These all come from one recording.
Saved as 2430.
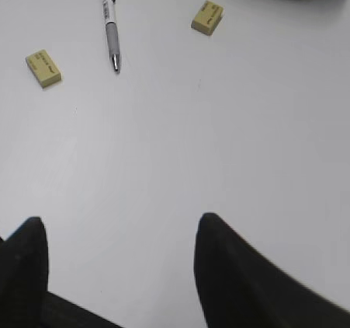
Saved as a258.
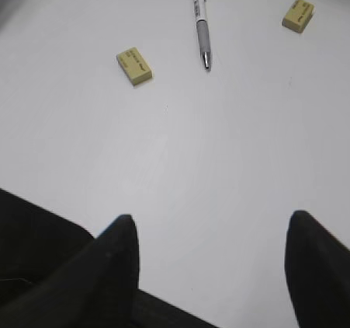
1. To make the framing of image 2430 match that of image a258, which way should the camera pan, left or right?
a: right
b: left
b
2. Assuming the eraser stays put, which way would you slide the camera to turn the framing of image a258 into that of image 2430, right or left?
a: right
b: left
a
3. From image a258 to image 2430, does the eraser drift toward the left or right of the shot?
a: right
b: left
b
